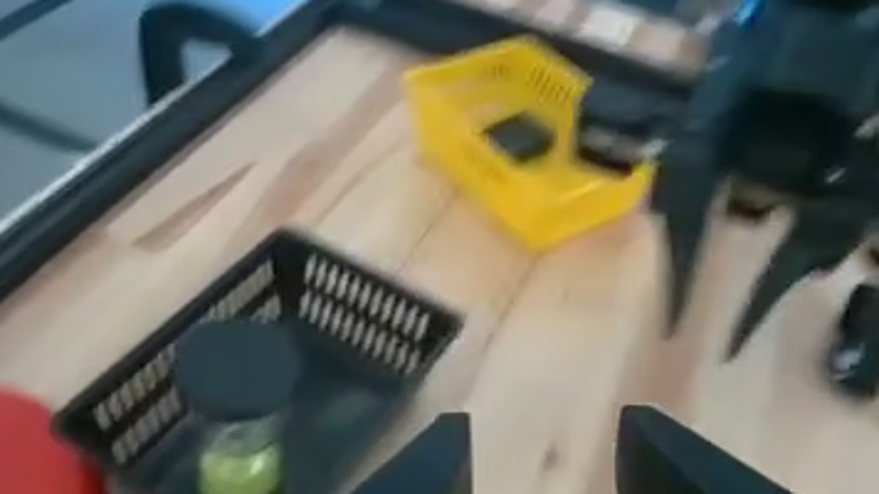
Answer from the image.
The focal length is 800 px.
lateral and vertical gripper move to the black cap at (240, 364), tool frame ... 0.099 m to the left, 0.067 m down.
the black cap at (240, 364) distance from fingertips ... 0.211 m.
